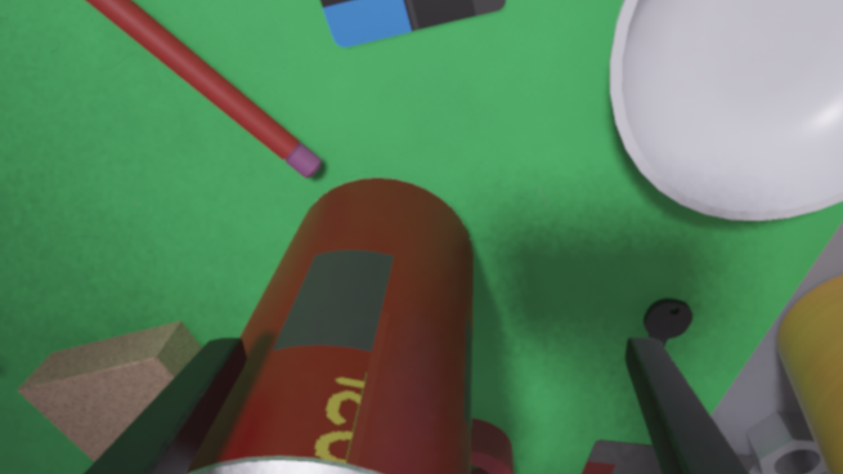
how far do the fingers have to go forward to get to the box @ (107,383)
a. 10.2 inches
b. 18.4 inches
c. 5.6 inches
d. 3.1 inches
d
right of the claw: the box?
a. No
b. Yes
a
Is the bowl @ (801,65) still farther away than 6.3 inches along the line the tool tip is pointing?
a. Yes
b. No
b
